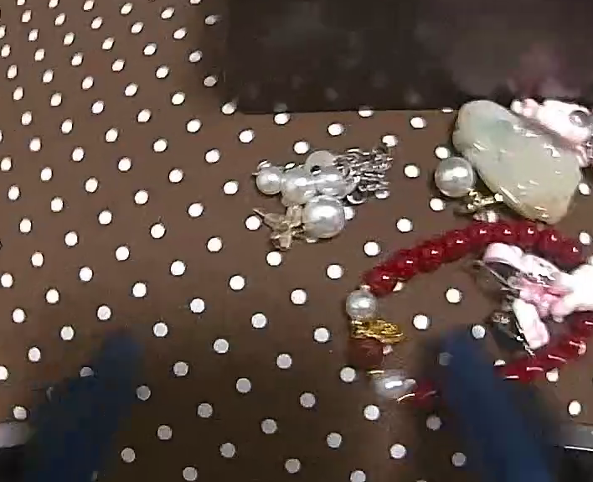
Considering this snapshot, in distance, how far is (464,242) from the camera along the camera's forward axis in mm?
142

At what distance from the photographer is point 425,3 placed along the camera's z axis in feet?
0.371

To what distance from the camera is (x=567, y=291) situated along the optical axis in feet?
0.435

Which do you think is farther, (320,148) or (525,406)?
(320,148)

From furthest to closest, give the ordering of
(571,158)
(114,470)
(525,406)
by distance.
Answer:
(571,158)
(114,470)
(525,406)

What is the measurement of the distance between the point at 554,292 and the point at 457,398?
0.052m

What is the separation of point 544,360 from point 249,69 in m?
0.116

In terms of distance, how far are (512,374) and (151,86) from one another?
0.466 feet

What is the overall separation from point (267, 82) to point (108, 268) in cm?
7.0

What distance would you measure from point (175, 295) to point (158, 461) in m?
0.046

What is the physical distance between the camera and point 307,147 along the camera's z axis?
0.511 feet

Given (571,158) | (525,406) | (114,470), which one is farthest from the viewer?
(571,158)

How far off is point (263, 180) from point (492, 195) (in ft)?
0.224

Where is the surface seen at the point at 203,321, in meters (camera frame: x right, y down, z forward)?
(-0.025, 0.022, 0.138)

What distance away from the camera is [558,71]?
137 mm

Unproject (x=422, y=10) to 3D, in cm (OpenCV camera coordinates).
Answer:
(3.1, -5.6, 11.5)

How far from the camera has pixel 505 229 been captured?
142 millimetres

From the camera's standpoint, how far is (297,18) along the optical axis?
0.117 meters

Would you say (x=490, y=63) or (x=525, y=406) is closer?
(x=525, y=406)

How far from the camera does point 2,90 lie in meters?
0.161

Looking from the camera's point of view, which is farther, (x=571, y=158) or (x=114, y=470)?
(x=571, y=158)

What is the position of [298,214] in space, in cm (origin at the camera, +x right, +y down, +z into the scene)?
(0.1, -0.7, 14.4)

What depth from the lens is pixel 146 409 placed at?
0.129 metres
